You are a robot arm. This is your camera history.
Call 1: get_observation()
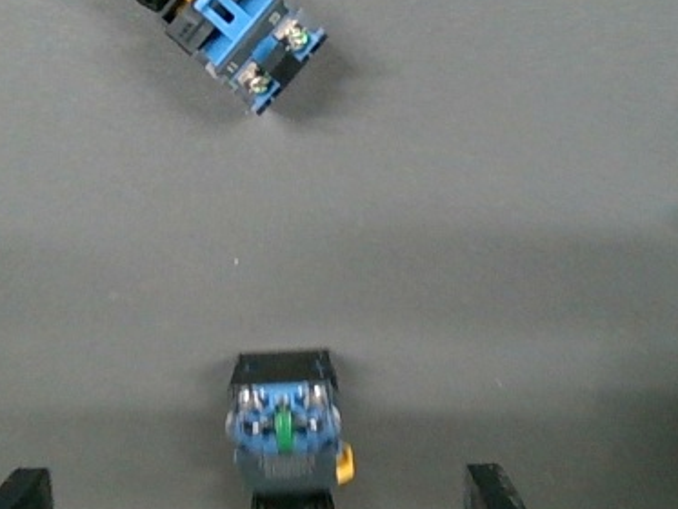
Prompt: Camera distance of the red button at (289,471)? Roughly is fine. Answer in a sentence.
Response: Seen from the camera, the red button at (289,471) lies at a depth of 23 cm.

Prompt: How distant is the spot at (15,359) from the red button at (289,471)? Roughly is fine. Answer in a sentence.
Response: The red button at (289,471) and the spot at (15,359) are 10 cm apart.

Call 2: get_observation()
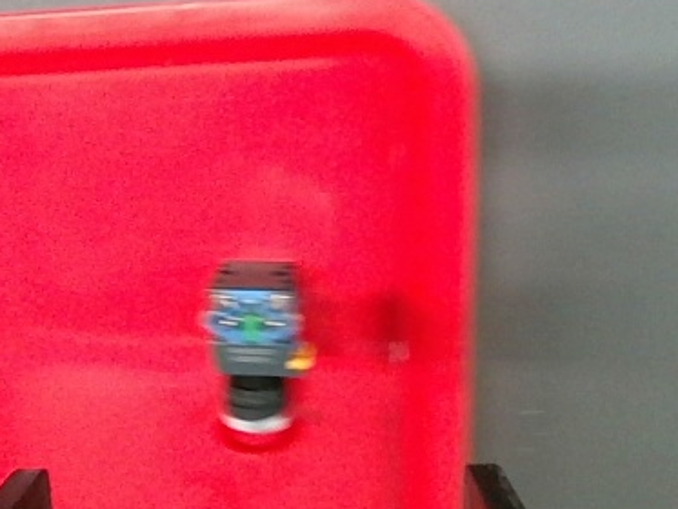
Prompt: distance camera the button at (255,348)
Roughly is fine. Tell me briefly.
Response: The scene depth at the button at (255,348) is 28 cm.

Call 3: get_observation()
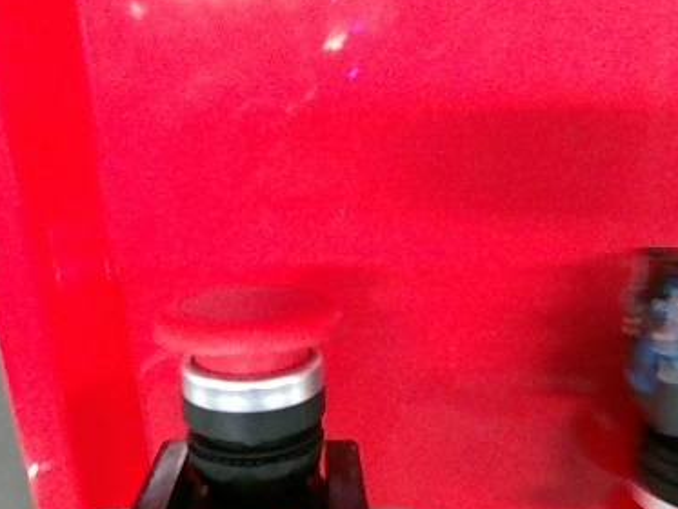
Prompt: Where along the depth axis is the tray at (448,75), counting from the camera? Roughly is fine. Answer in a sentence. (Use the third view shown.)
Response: The estimated depth of the tray at (448,75) from the camera is 17 cm.

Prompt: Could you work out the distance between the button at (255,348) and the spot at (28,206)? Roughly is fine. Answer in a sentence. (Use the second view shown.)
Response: The actual distance between the button at (255,348) and the spot at (28,206) is close to 11 cm.

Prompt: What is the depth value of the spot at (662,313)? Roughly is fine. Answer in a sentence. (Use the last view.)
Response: The distance from the camera to the spot at (662,313) is 17 cm.

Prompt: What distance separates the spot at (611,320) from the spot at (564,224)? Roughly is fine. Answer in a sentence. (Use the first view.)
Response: Between the spot at (611,320) and the spot at (564,224), the distance is 4 cm.

